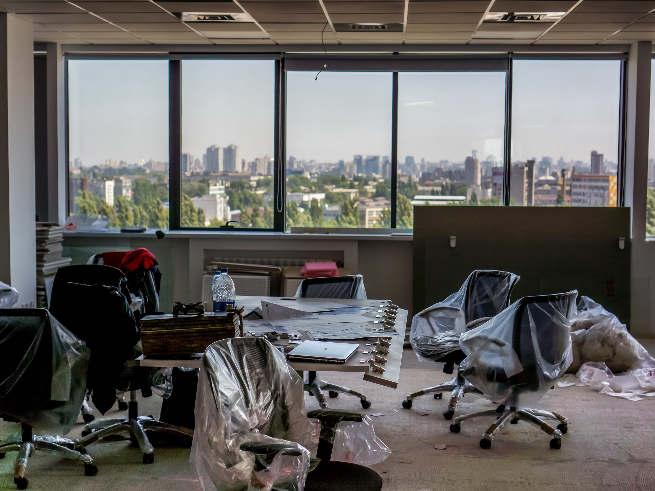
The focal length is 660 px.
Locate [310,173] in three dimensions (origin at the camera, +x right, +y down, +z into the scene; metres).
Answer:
(-0.17, -0.74, 6.80)

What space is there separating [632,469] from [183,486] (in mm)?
2337

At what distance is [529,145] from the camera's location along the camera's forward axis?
6631 mm

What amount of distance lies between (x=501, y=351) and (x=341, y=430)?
1.12 meters

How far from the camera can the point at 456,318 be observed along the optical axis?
15.2ft

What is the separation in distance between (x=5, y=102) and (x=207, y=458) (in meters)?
4.27

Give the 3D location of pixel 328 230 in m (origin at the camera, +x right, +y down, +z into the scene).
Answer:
(0.01, -0.15, 6.71)

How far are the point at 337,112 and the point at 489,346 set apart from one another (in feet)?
12.1

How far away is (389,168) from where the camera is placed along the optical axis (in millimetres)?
6740

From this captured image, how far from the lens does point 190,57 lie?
6621 millimetres

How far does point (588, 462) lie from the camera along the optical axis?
3.59 meters

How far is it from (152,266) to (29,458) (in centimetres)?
143

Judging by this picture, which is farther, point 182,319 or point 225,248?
point 225,248

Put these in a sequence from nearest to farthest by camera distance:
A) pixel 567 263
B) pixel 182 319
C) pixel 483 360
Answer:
pixel 182 319, pixel 483 360, pixel 567 263

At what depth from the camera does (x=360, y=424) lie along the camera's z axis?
3.22m

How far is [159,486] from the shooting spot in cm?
325

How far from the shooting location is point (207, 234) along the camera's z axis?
652cm

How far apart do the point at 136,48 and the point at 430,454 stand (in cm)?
496

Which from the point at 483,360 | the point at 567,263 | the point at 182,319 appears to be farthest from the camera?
the point at 567,263

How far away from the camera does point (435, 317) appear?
463cm

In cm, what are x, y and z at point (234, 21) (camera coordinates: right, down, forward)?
(-79, -190, 554)

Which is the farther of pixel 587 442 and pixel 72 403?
pixel 587 442
